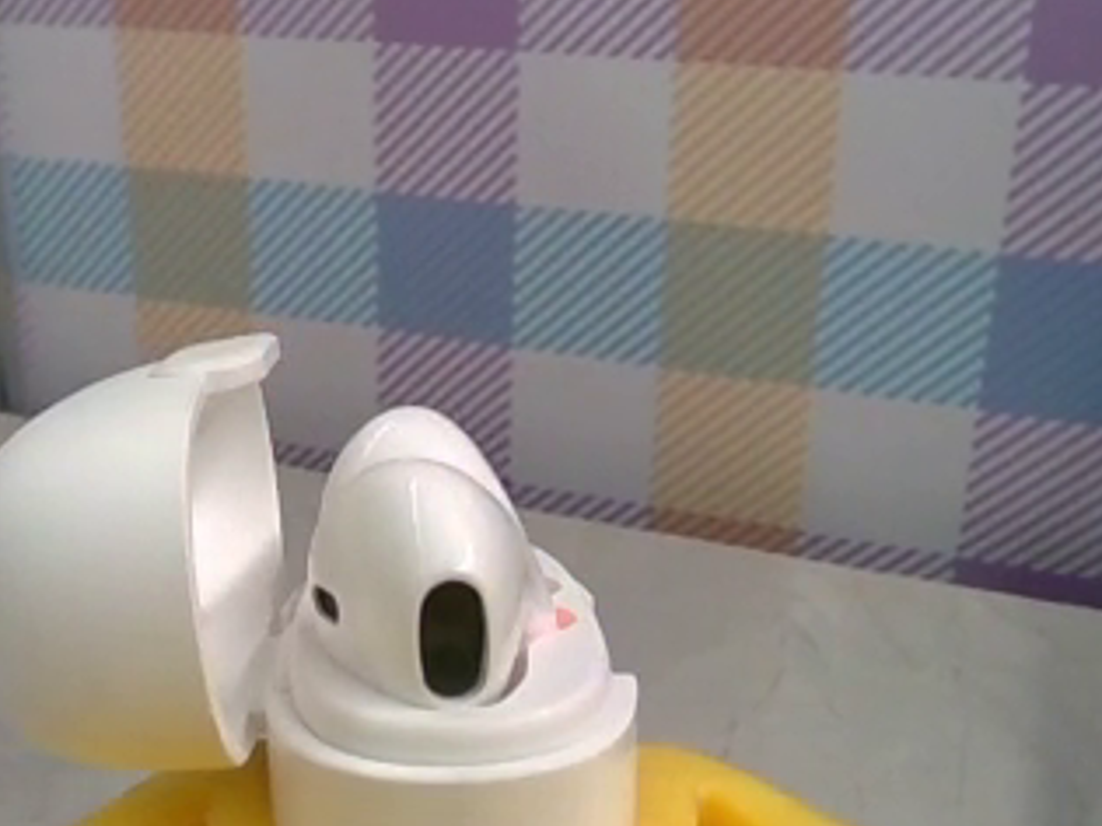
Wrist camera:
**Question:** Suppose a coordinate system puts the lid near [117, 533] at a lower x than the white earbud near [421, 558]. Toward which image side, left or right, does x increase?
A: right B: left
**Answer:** A: right

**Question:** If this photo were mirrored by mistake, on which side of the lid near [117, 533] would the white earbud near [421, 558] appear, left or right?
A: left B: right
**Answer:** A: left

